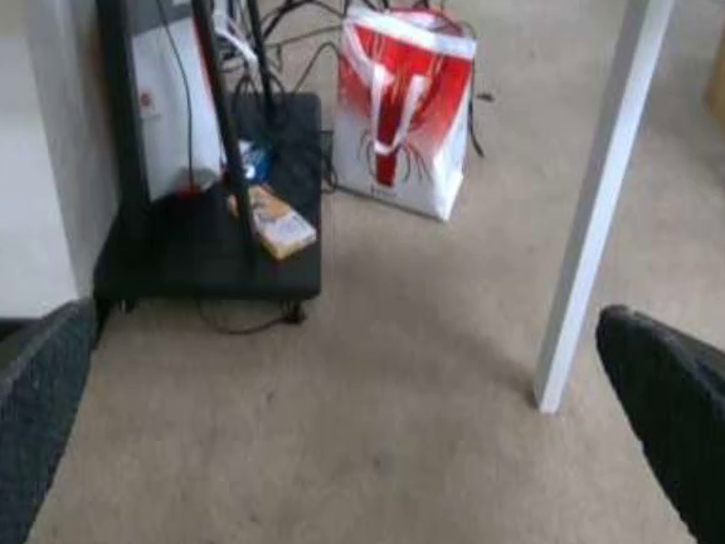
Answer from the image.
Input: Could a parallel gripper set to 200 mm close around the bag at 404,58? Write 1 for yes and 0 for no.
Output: 0
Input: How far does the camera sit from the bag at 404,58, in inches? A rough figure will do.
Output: 51 in
